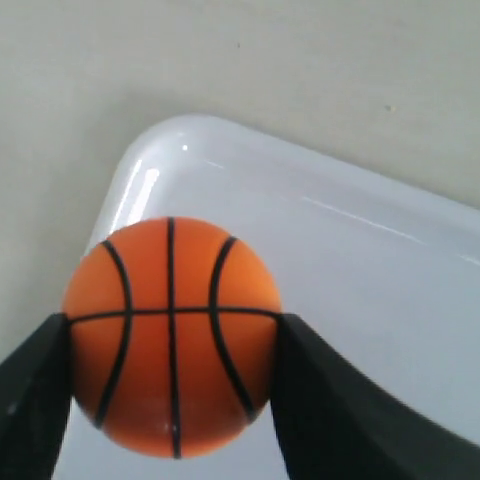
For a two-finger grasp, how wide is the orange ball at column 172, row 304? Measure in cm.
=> About 4.5 cm, judging by the image.
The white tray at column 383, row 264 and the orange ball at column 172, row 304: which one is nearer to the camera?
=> The orange ball, it seems.
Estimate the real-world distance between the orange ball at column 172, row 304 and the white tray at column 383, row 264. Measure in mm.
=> Just about 104 mm.
